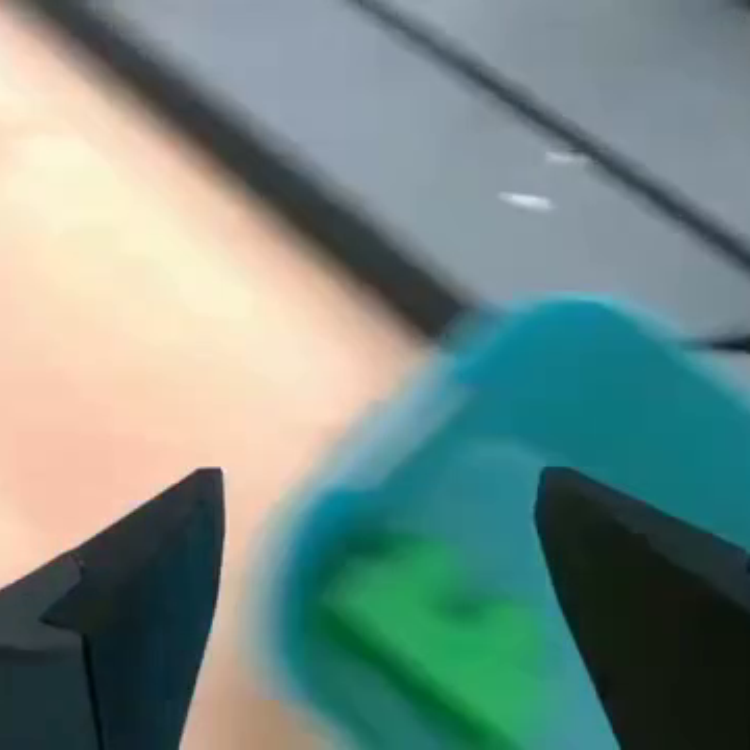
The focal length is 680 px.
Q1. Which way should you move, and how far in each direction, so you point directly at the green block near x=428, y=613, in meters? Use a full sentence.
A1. The planar move that aligns the end effector with the green block near x=428, y=613 is 0.027 meters right and 0.095 meters down.

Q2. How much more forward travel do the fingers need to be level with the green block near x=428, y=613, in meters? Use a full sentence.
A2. To be level with the green block near x=428, y=613, the gripper must still advance 0.085 meters.

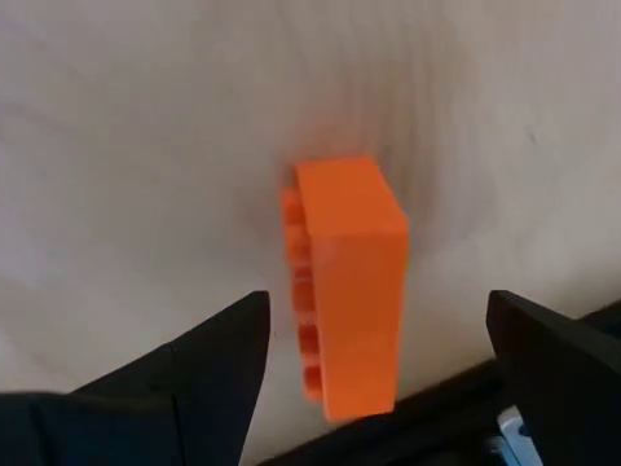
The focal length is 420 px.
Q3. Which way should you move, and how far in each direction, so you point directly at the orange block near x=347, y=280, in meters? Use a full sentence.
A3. The planar move that aligns the end effector with the orange block near x=347, y=280 is 0.009 meters left and 0.018 meters up.

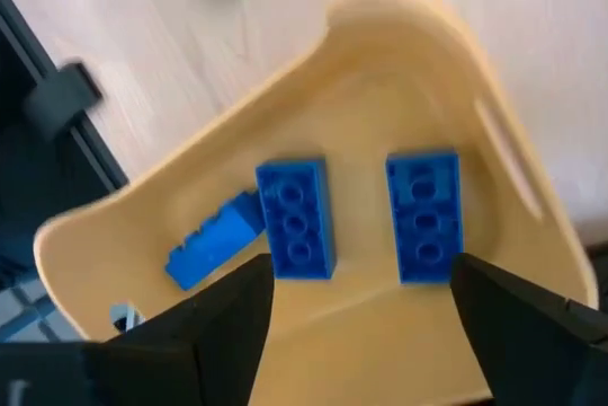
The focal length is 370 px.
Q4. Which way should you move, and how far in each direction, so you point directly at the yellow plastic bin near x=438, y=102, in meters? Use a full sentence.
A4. The planar move that aligns the end effector with the yellow plastic bin near x=438, y=102 is 0.041 meters right and 0.041 meters up.

